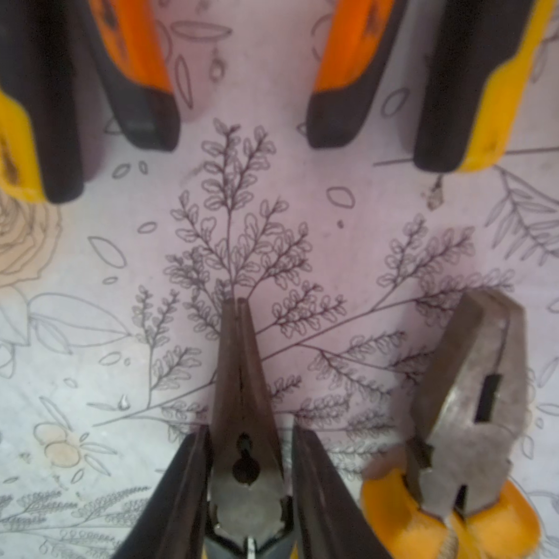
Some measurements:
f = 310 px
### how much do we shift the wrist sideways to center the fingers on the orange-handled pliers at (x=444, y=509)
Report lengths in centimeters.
Right 5.5 cm.

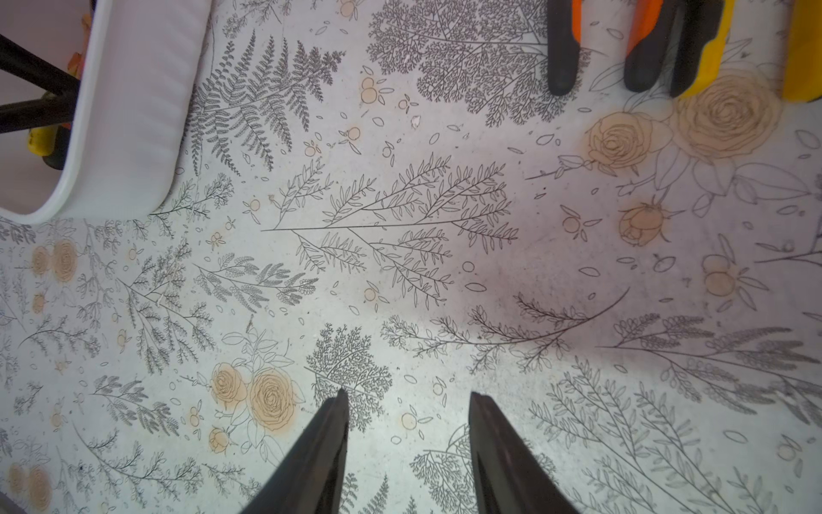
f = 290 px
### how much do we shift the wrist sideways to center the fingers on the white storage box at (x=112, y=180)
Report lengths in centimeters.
Left 18.8 cm.

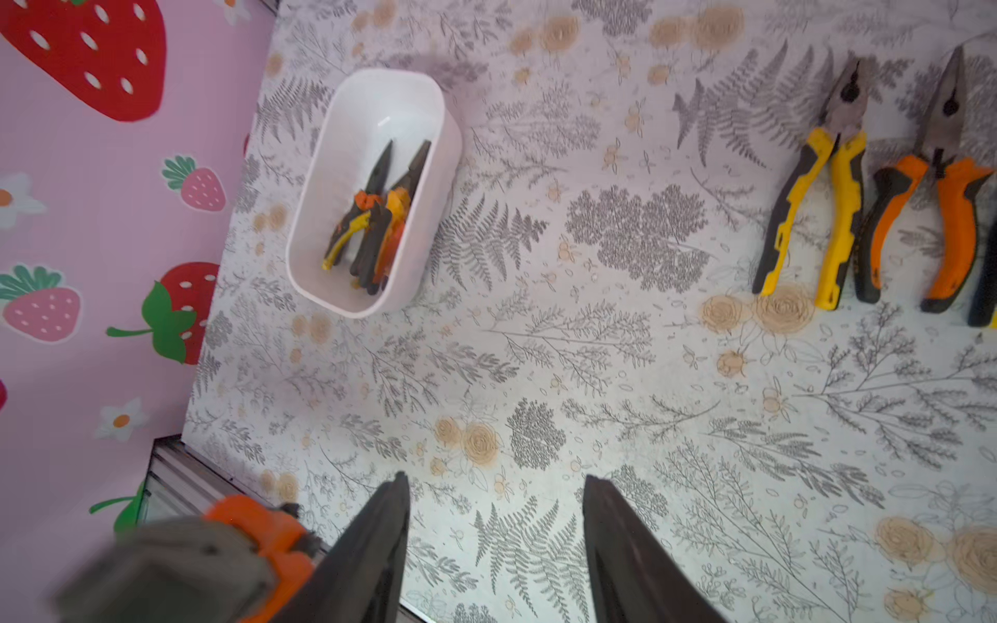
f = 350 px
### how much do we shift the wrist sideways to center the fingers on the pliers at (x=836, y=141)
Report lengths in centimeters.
Right 25.4 cm.

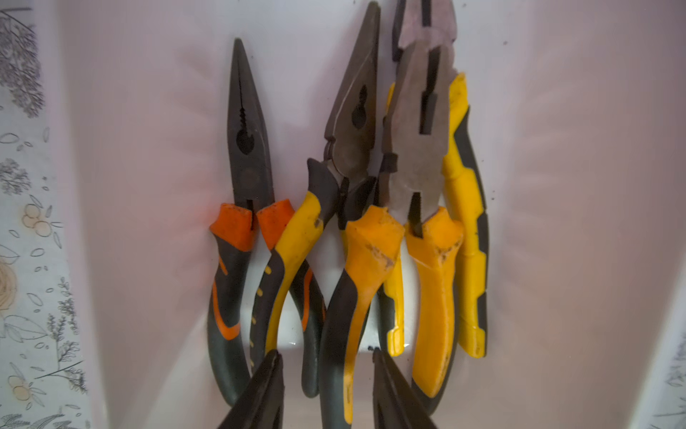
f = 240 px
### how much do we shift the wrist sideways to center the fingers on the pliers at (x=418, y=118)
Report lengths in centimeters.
Right 3.1 cm.

